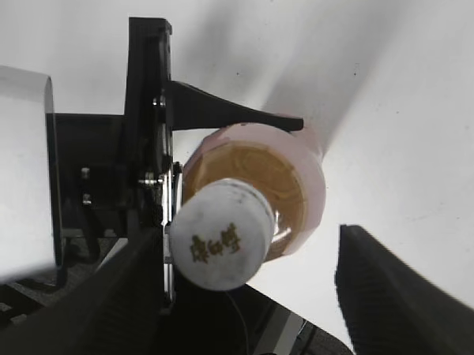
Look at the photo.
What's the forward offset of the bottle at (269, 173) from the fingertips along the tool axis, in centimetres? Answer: Close to 3.3 cm.
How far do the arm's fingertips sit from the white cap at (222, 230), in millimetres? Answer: approx 18 mm
